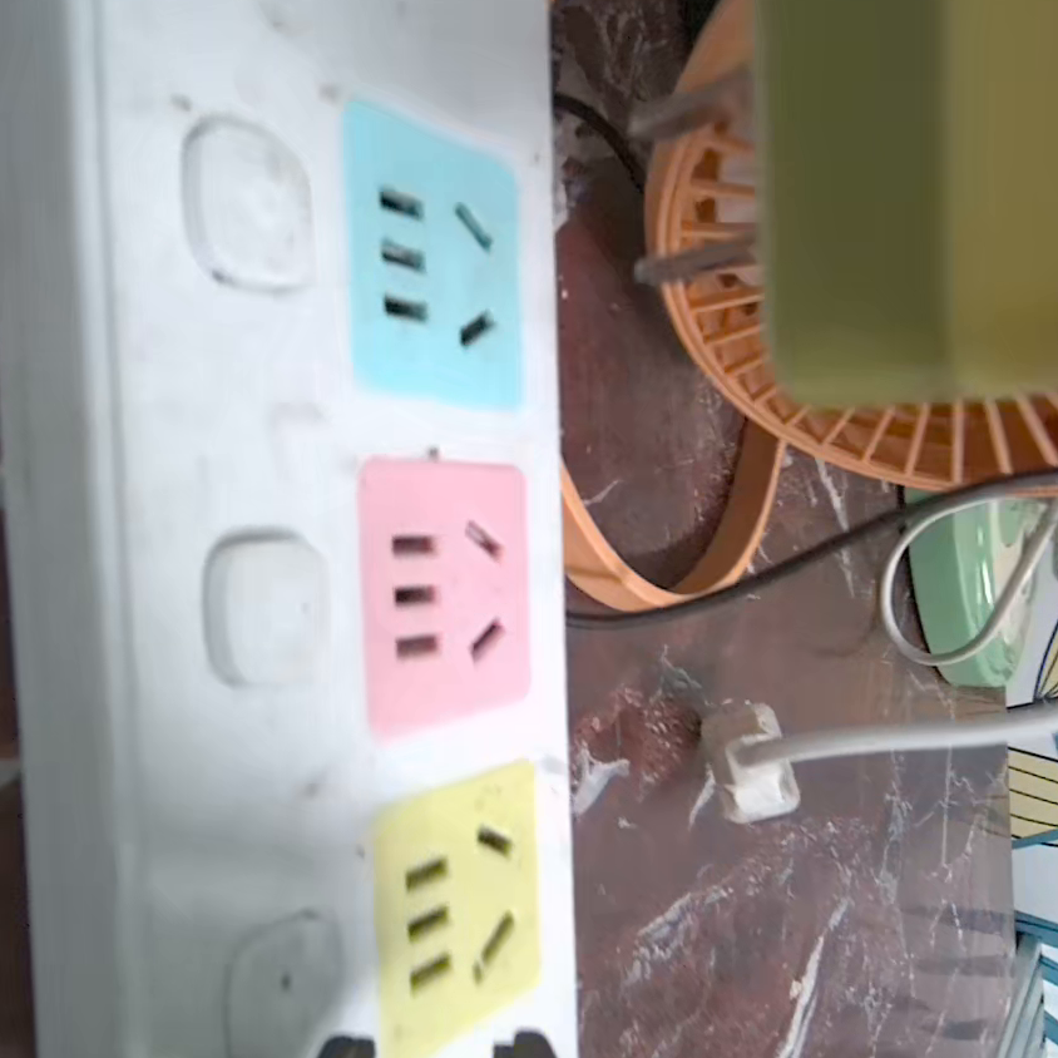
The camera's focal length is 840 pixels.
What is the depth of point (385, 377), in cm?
10.9
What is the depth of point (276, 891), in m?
0.098
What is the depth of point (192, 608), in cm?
9.0
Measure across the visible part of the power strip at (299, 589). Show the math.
Physical size ≈ 7.9 cm
Opposite edges: (11, 600), (560, 580)
Size in pixels = √((560 - 11)² + (600 - 580)²) = 549 px
